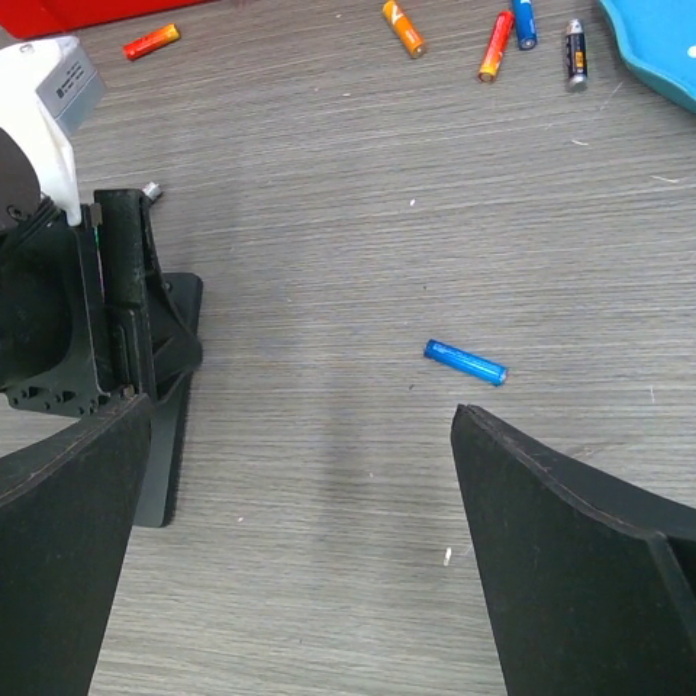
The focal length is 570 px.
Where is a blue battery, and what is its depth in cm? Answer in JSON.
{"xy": [438, 351], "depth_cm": 29.6}
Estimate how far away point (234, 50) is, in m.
0.392
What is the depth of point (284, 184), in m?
0.354
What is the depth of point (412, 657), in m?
0.270
